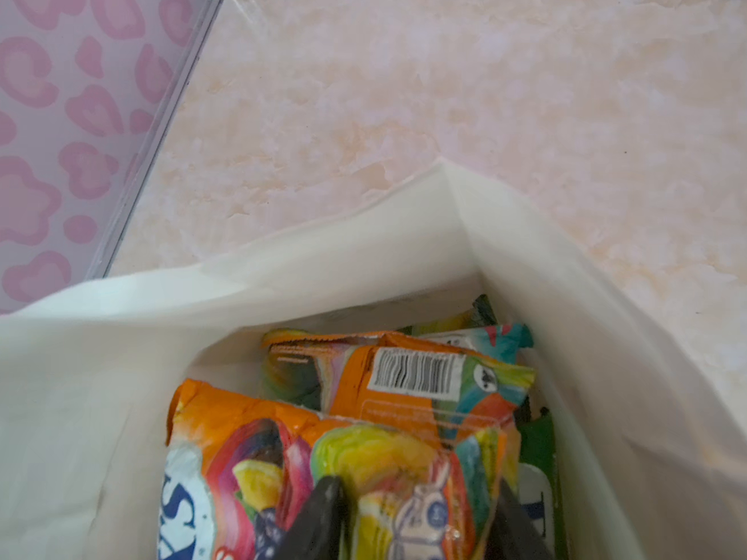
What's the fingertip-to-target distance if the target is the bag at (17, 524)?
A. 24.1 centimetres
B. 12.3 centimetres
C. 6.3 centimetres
B
